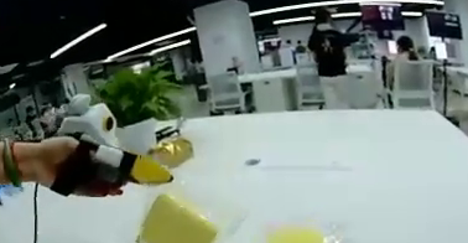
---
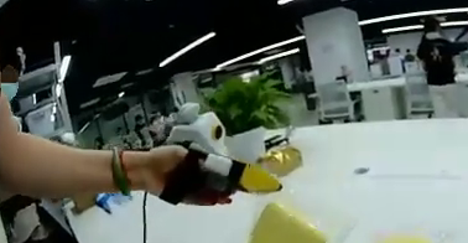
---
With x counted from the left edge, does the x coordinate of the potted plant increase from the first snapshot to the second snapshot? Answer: Yes
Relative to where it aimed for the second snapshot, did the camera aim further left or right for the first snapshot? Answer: Right
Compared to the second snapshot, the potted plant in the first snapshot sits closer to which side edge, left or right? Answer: Left
